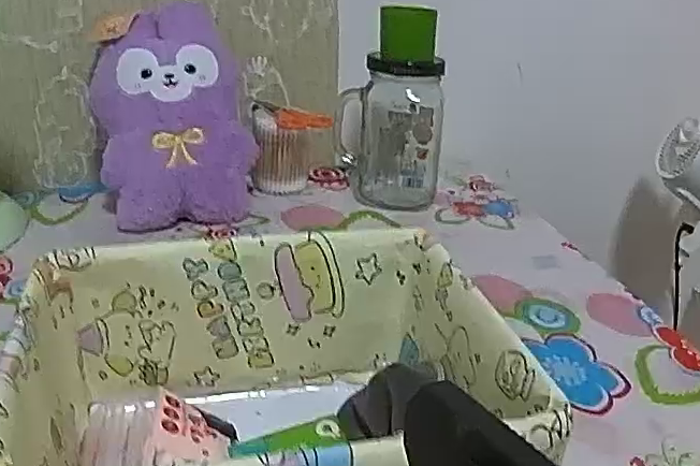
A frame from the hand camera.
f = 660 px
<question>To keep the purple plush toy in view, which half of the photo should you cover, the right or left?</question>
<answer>right</answer>
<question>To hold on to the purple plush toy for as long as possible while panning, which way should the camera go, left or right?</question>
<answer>left</answer>
